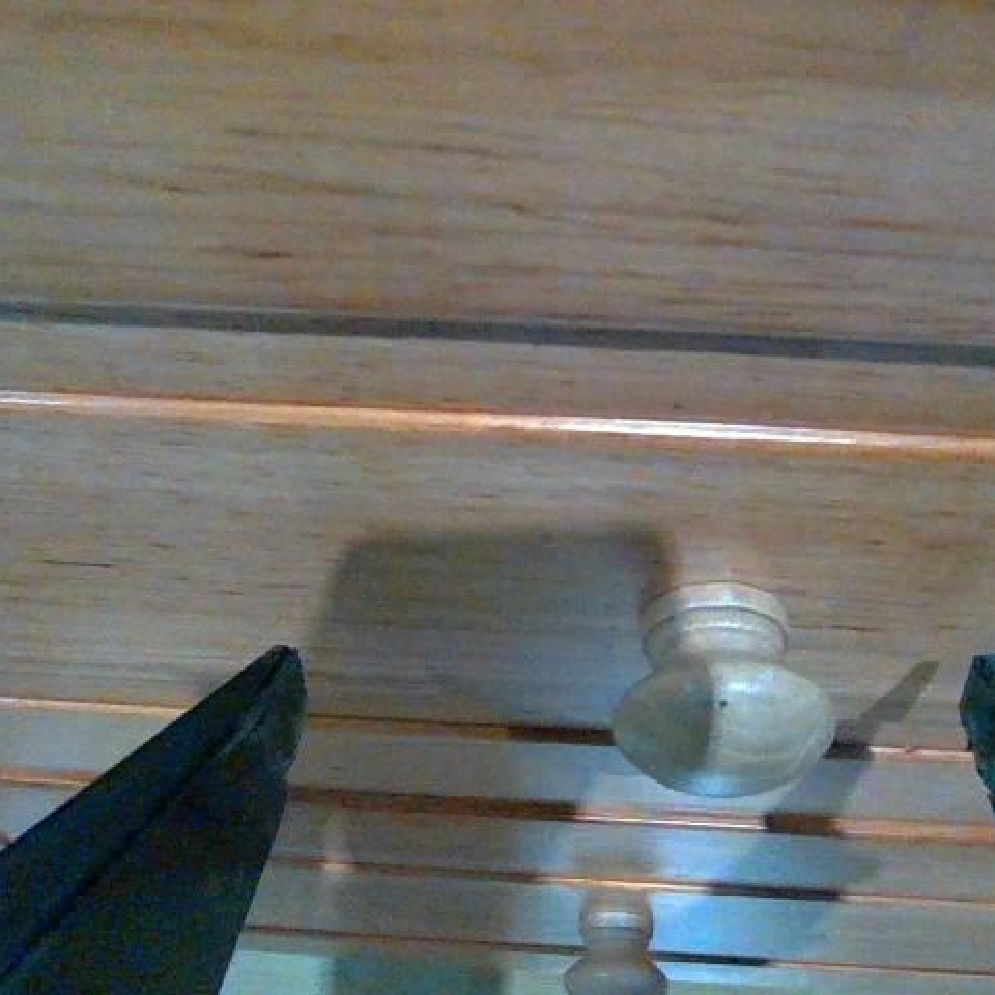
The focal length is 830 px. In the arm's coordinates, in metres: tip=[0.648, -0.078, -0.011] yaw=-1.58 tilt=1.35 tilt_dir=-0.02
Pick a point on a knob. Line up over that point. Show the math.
Knob: at (724, 716)
Where the gripper would land: (629, 683)
Gap right in the picture ~ 0.008 m
Gap up in the picture ~ -0.011 m
Picture right, in the arm's axes = (cos(yaw), sin(yaw)) = (cos(-1.58), sin(-1.58)) = (-0.009, -1.000)
Picture up, in the arm's axes = (-sin(yaw), cos(yaw)) = (1.000, -0.009)
Move = gap right * picture right + gap up * picture up = 0.008 * (-0.009, -1.000) + (-0.011) * (1.000, -0.009) = (-0.011, -0.008) m
Target = tip + move = (0.648, -0.078) + (-0.011, -0.008) = (0.637, -0.086) m
Distance to move = sqrt((-0.011)**2 + (-0.008)**2) = 0.014 m
Lined up to begin with (within 0.02 m)? 0.014 < 0.02, so yes
